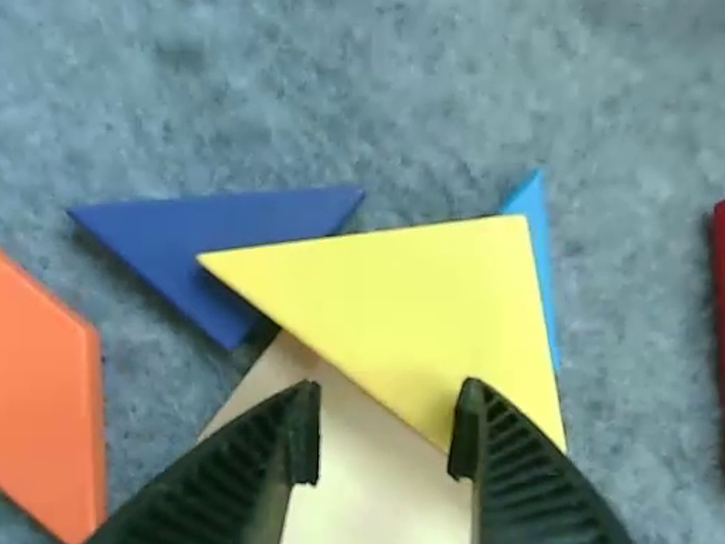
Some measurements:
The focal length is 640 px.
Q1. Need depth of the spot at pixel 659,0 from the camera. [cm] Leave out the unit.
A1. 16

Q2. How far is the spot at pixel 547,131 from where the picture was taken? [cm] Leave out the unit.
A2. 15

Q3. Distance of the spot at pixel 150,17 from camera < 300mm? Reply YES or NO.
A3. YES.

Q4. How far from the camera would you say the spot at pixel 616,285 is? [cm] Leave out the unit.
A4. 15

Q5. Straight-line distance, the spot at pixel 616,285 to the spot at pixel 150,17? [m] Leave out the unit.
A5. 0.12

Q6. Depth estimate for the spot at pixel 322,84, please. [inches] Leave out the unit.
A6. 6

